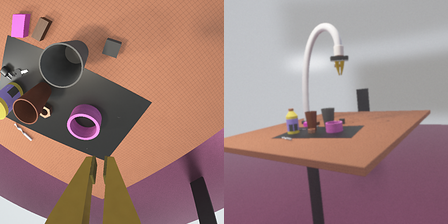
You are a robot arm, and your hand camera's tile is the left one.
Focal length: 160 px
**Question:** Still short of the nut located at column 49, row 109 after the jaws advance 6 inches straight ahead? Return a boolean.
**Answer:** true

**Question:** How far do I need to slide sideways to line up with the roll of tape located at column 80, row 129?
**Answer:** left: 4.2 inches

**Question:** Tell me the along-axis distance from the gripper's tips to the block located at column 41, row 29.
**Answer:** approximately 11.7 inches

